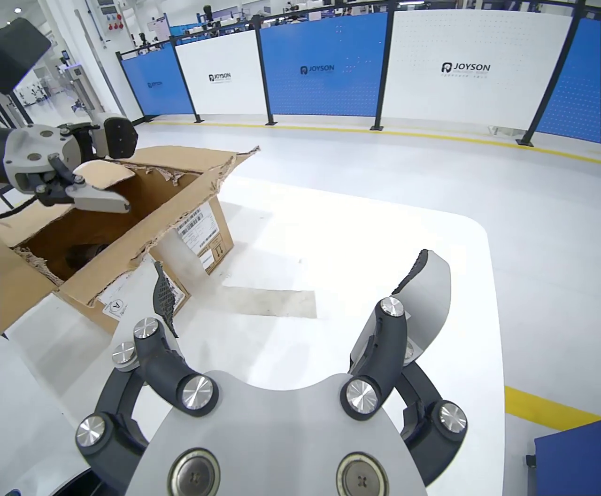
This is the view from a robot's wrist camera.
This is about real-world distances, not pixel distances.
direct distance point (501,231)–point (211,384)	1.78m
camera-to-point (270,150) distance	2.50m
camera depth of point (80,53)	3.25m
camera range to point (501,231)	1.24m
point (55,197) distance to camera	0.21m
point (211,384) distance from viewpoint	0.06m
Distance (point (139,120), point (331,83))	3.64m
